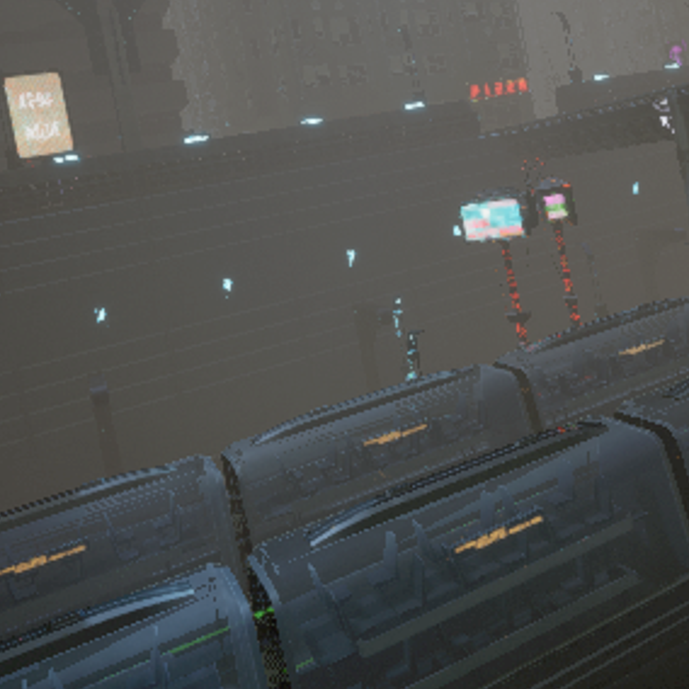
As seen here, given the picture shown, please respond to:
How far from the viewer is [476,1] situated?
49233mm

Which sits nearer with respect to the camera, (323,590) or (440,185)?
(323,590)

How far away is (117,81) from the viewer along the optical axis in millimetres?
36441

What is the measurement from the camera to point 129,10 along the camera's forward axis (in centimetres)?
3684

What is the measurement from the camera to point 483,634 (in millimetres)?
17047

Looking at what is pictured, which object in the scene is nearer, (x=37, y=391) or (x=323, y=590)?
(x=323, y=590)

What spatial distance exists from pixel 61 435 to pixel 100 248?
783cm

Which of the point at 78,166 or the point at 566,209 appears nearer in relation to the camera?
the point at 566,209

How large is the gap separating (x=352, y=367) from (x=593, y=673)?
2505 centimetres

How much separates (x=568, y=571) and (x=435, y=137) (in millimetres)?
26903

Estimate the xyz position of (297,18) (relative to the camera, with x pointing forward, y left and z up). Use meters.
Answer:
(45.45, 2.97, 20.21)

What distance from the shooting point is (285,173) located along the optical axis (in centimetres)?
3667

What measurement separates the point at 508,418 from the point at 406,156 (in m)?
19.5

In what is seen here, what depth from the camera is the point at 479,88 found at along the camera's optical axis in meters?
51.5

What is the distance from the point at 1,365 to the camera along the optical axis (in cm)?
3422

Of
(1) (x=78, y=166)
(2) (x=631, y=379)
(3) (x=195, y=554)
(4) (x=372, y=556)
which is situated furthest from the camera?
(1) (x=78, y=166)

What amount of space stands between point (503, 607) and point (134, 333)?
23.4 m

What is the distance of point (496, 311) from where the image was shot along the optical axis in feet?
136

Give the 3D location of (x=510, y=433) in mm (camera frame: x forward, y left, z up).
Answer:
(23172, -4898, -2369)

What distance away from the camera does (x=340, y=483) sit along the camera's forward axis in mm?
22006

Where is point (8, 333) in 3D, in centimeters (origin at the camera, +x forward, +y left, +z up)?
(3411, 1362, 85)

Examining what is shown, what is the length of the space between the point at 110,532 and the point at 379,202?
75.5ft

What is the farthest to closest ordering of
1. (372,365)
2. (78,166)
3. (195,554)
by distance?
(372,365)
(78,166)
(195,554)
